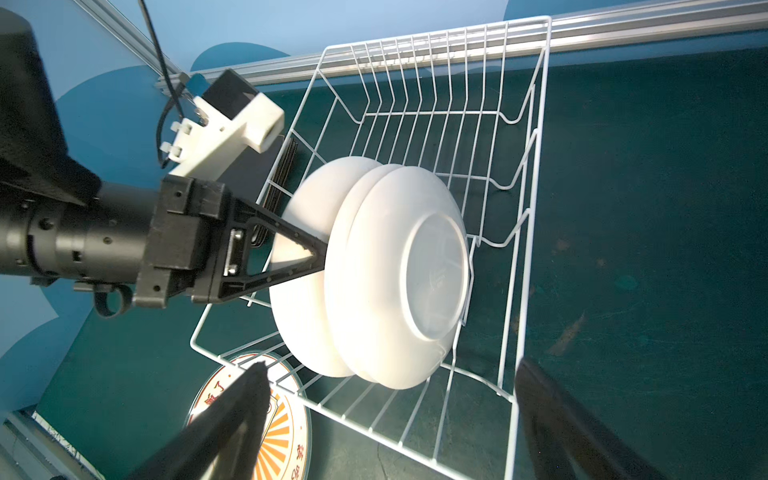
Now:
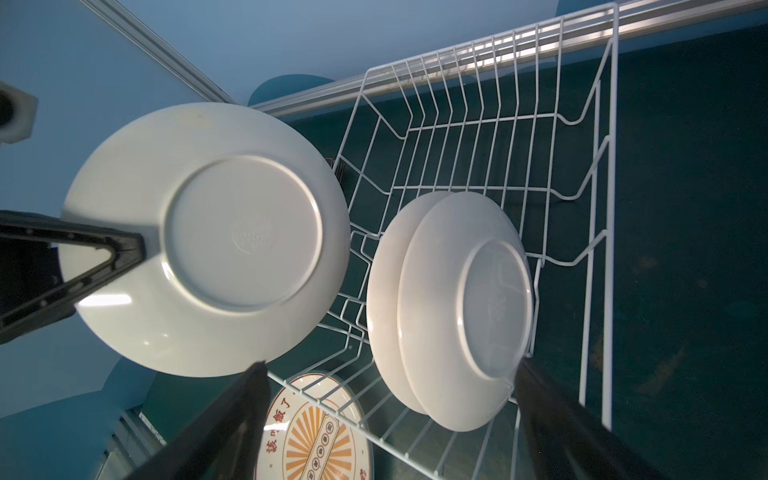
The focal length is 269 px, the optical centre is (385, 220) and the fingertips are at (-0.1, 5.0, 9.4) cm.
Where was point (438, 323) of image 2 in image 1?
[382, 286]
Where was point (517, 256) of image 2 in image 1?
[458, 231]
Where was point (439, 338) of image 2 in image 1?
[382, 300]
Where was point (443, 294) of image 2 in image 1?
[389, 259]
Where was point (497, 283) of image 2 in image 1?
[439, 255]
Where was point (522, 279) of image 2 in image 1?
[461, 252]
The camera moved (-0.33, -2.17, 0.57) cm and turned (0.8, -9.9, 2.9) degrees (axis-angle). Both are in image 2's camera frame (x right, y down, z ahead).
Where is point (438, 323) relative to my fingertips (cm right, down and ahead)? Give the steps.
Same point in image 1: (382, 286)
Lens distortion: small
With the camera's turn undone = (382, 286) rotated by (-0.8, 9.9, -2.9) degrees = (432, 290)
Parallax in y = 290 − 323 = -33 px
Pixels from centre = 290 − 220 = 70 px
Depth = (focal length × move down − pixels from centre × move ahead) ÷ parallax = (269 × (-2.17) − 70 × 0.57) ÷ (-33) = (-583.73 − 39.9) ÷ (-33) = -623.63 ÷ (-33) = 18.9 cm
Right of the camera ≈ 3.7 cm
Down from the camera ≈ 6.8 cm
From the fingertips = (right, down, depth) − fingertips = (3.7, 6.8, 18.9) − (-0.1, 5.0, 9.4) = (3.8, 1.8, 9.5) cm
Between the fingers? no
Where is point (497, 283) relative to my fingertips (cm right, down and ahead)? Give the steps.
Same point in image 1: (439, 255)
Lens distortion: small
With the camera's turn undone = (439, 255) rotated by (-0.8, 9.9, -2.9) degrees = (492, 257)
Parallax in y = 257 − 283 = -26 px
Pixels from centre = 257 − 220 = 37 px
Depth = (focal length × move down − pixels from centre × move ahead) ÷ parallax = (269 × (-2.17) − 37 × 0.57) ÷ (-26) = (-583.73 − 21.09) ÷ (-26) = -604.82 ÷ (-26) = 23.3 cm
Right of the camera ≈ 9.7 cm
Down from the camera ≈ 5.1 cm
From the fingertips = (right, down, depth) − fingertips = (9.7, 5.1, 23.3) − (-0.1, 5.0, 9.4) = (9.8, 0.1, 13.9) cm
Between the fingers? no
